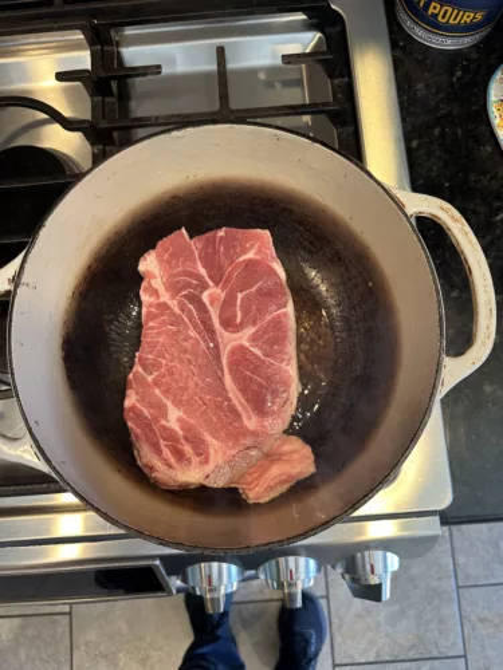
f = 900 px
**Question:** What depth would a depth sensor at the camera report for the stove control knob at (369,574)? (in inches)
**Answer:** 27.2 in

**Question:** what depth is the raw pork shoulder steak at (216,365) at
(in inches)
**Answer:** 27.5 in

**Question:** I'd like to know the distance between the metal pot lip at (272,543) and the dutch oven handle at (474,276). (in inches)
**Answer:** 9.0 in

**Question:** Is the spot at pixel (337,243) or the metal pot lip at (272,543) the nearer one?
**Answer:** The metal pot lip at (272,543)

**Question:** Distance from camera to the dutch oven handle at (474,276): does it exceed 30 in? (Y/N)
**Answer:** N

**Question:** Tell me the distance between the camera and the spot at pixel (171,330). (in inches)
**Answer:** 27.2 in

**Question:** Depth estimate for the spot at pixel (319,475), please. (in inches)
**Answer:** 25.8 in

